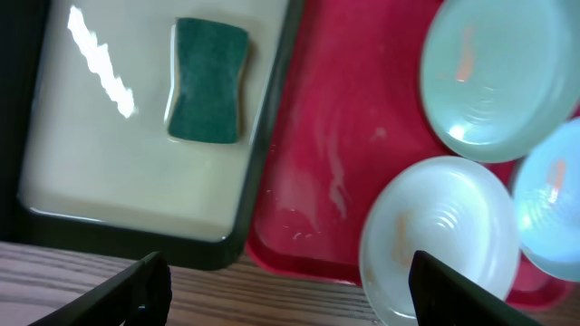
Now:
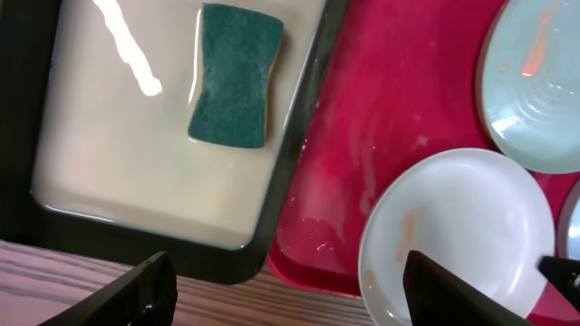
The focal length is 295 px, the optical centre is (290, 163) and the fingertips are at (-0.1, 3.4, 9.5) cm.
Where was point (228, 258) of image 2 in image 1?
[210, 249]
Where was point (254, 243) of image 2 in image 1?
[234, 234]
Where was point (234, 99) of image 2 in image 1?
[208, 100]
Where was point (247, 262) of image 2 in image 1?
[228, 251]
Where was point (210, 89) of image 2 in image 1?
[186, 92]
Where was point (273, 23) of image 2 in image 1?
[239, 33]
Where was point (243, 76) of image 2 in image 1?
[215, 80]
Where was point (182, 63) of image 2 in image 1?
[159, 73]
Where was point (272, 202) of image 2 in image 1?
[248, 194]
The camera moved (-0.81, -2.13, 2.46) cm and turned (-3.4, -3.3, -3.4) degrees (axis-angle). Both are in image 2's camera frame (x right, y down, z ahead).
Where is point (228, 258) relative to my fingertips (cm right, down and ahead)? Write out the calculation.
Match in image 1: (210, 249)
Lens distortion: small
Corrected for the turn = (210, 249) rotated by (3.4, 3.3, 3.4) degrees = (225, 225)
Parallax in y = 225 - 258 = -33 px
Pixels from centre = 225 - 163 = 62 px
Depth = (focal length * move down - pixels from centre * move ahead) / parallax = (295 * (-2.13) - 62 * 2.46) / (-33) = (-628.35 - 152.52) / (-33) = -780.87 / (-33) = 23.7 cm
Right of the camera = (x - centre x) * depth / focal length = (228 - 290) * 23.7 / 295 = -5.0 cm
Down from the camera = (y - centre y) * depth / focal length = (258 - 163) * 23.7 / 295 = 7.6 cm
From the fingertips = (right, down, depth) - fingertips = (-5.0, 7.6, 23.7) - (-0.1, 3.4, 9.5) = (-4.9, 4.2, 14.2) cm
Between the fingers? no
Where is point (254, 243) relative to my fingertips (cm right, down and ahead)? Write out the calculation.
Match in image 1: (234, 234)
Lens distortion: small
Corrected for the turn = (234, 234) rotated by (3.4, 3.3, 3.4) degrees = (248, 212)
Parallax in y = 212 - 243 = -31 px
Pixels from centre = 212 - 163 = 49 px
Depth = (focal length * move down - pixels from centre * move ahead) / parallax = (295 * (-2.13) - 49 * 2.46) / (-31) = (-628.35 - 120.54) / (-31) = -748.89 / (-31) = 24.2 cm
Right of the camera = (x - centre x) * depth / focal length = (254 - 290) * 24.2 / 295 = -3.0 cm
Down from the camera = (y - centre y) * depth / focal length = (243 - 163) * 24.2 / 295 = 6.6 cm
From the fingertips = (right, down, depth) - fingertips = (-3.0, 6.6, 24.2) - (-0.1, 3.4, 9.5) = (-2.9, 3.2, 14.7) cm
Between the fingers? no
